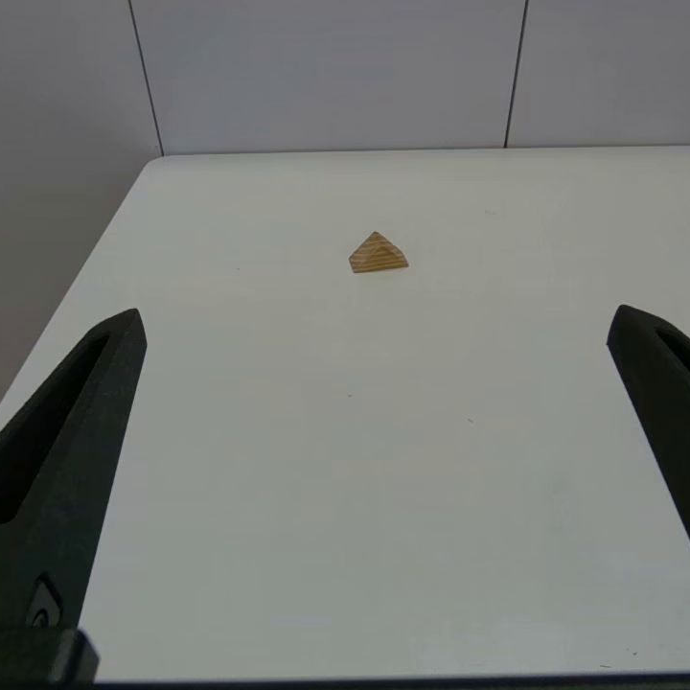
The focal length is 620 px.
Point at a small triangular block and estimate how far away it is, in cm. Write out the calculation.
Pixel: (376, 257)
Edge pixels: (351, 255), (397, 248)
Span in pixels = √((397 - 351)² + (255 - 248)²) = 47 px
True span ≈ 4.0 cm
Depth = focal length × true span / span in pixels = 620 × 4.0 / 47 = 52.8 cm
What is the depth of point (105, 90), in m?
0.685
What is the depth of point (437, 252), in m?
0.544
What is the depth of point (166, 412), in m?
0.404
